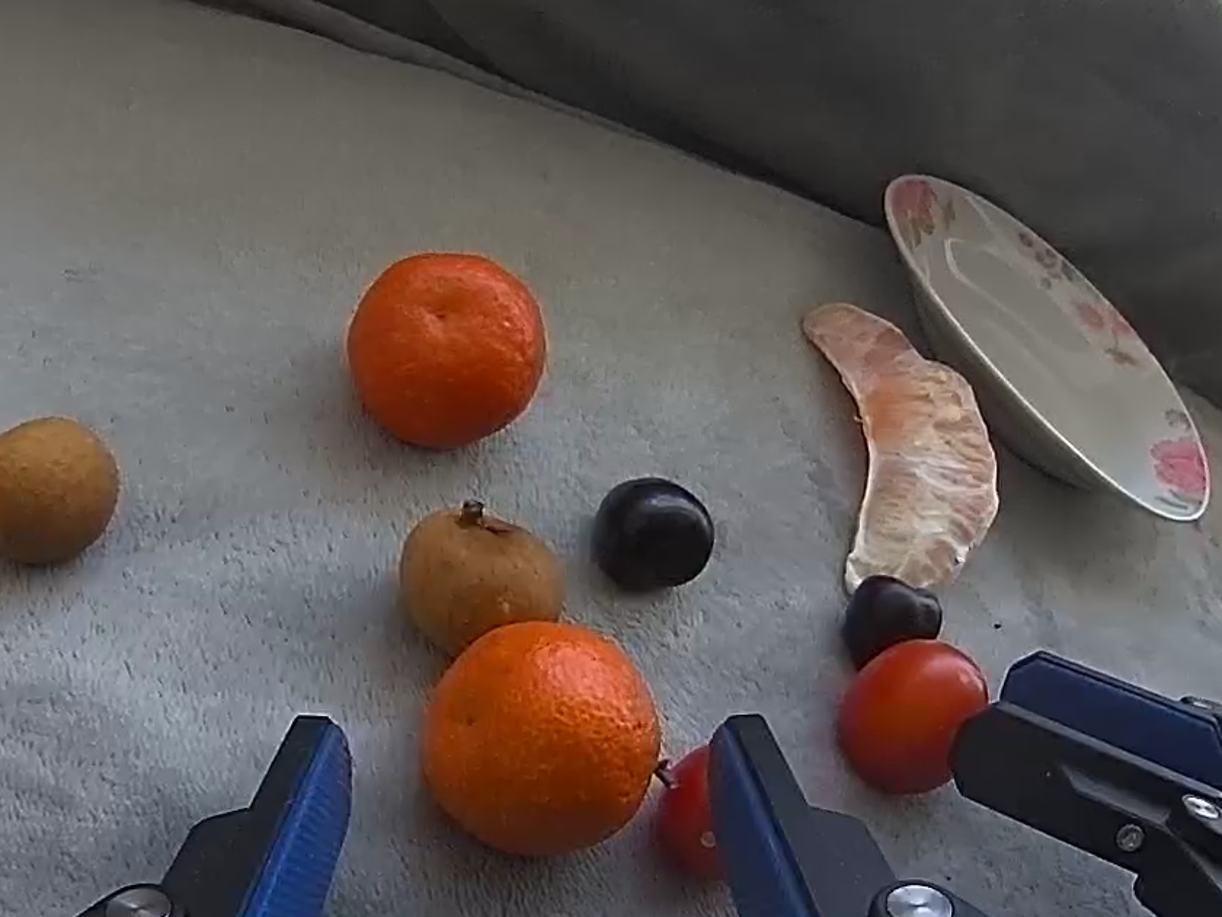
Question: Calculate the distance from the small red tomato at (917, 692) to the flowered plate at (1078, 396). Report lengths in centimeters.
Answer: I'd say 24.1 centimeters.

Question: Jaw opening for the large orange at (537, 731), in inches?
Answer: That'd be about 1.4 inches.

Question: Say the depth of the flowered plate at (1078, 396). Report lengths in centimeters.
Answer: Maybe 33.0 centimeters.

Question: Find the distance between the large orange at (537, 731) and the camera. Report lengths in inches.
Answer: I'd estimate 4.8 inches.

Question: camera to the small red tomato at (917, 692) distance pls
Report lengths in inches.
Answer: Roughly 6.6 inches from the viewpoint.

